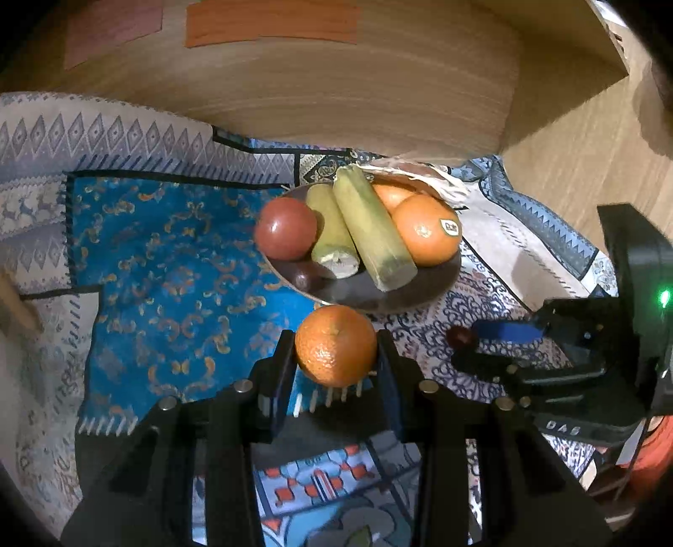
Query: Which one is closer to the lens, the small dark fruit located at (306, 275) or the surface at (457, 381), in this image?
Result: the surface at (457, 381)
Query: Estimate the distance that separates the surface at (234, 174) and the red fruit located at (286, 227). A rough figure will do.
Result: around 0.13 m
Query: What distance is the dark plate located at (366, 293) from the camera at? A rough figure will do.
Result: around 0.20 m
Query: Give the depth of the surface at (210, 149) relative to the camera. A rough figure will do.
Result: around 0.21 m
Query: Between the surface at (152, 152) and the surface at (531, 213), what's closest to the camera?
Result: the surface at (152, 152)
